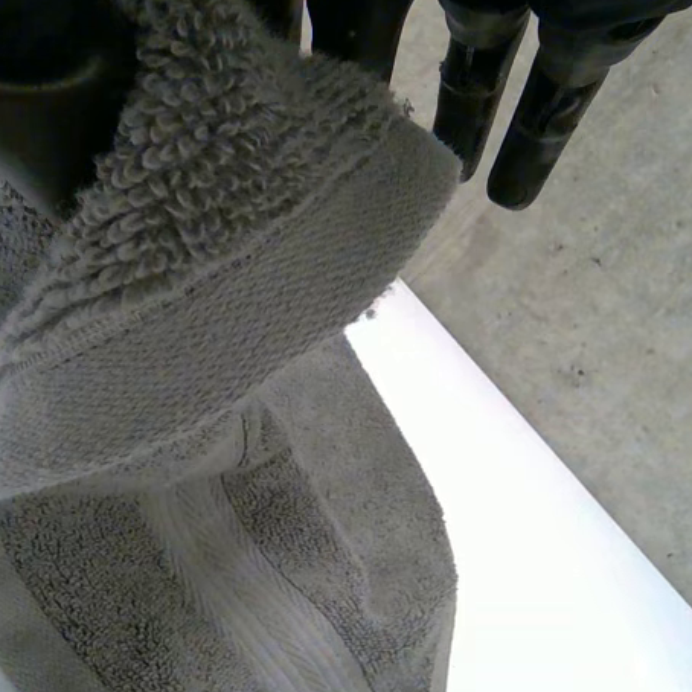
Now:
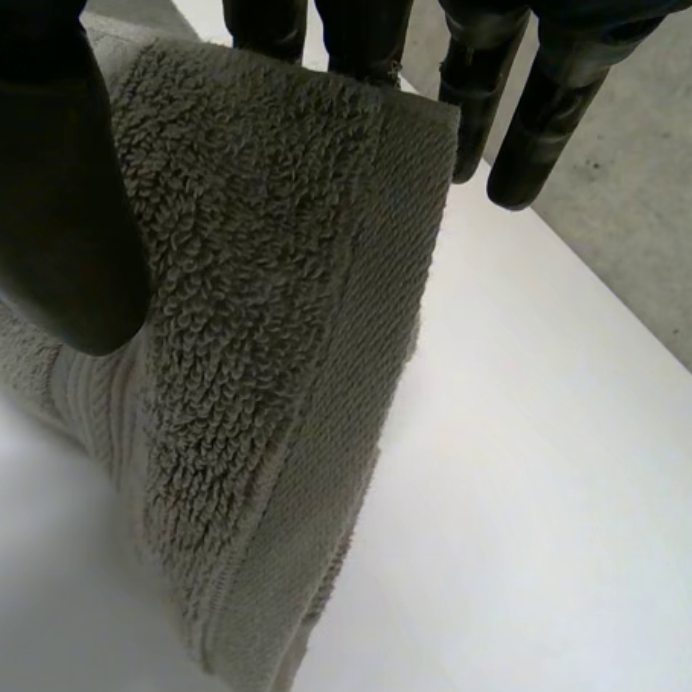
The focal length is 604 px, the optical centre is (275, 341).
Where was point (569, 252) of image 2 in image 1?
[554, 457]
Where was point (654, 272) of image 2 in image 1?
[644, 488]
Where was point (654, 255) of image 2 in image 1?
[643, 470]
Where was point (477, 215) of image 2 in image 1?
[465, 415]
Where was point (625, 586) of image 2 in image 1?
out of view
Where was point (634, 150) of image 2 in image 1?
[619, 361]
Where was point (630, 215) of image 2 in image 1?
[616, 426]
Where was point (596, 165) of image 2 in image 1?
[581, 372]
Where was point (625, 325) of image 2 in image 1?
[618, 545]
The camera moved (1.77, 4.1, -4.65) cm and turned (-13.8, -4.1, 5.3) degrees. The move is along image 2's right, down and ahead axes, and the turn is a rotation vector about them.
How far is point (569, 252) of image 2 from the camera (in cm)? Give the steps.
Same point in image 1: (554, 457)
Lens distortion: small
Without the rotation = (554, 457) rotated by (13.8, 4.1, -5.3) degrees = (608, 283)
Shift in x = 608 - 569 = 39 px
Pixels from centre = 608 - 275 = 333 px
Depth = (focal length · move right - pixels from centre · move ahead) / shift = (604 · 1.77 - 333 · (-4.65)) / 39 = (1069.08 - (-1548.45)) / 39 = 2617.53 / 39 = 67.1 cm
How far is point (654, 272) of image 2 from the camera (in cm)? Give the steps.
Same point in image 1: (644, 488)
Lens distortion: small
Without the rotation = (644, 488) rotated by (13.8, 4.1, -5.3) degrees = (703, 306)
Shift in x = 703 - 654 = 49 px
Pixels from centre = 703 - 275 = 428 px
Depth = (focal length · move right - pixels from centre · move ahead) / shift = (604 · 1.77 - 428 · (-4.65)) / 49 = (1069.08 - (-1990.2)) / 49 = 3059.28 / 49 = 62.4 cm
